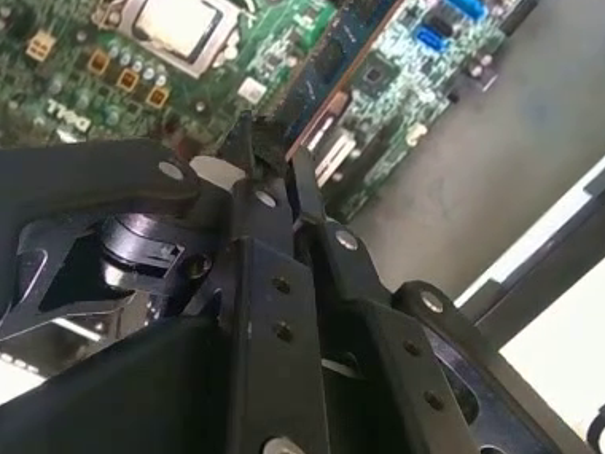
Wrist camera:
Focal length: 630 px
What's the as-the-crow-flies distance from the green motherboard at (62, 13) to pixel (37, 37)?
1.9 cm
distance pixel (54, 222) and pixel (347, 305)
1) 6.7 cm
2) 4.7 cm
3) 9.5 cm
2)
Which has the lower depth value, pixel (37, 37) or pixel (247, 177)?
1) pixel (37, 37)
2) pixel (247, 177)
2)
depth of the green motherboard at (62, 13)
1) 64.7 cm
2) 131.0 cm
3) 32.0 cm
3)
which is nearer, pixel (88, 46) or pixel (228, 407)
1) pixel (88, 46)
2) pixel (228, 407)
2)
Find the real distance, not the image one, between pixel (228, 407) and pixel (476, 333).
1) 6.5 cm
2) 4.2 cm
1)
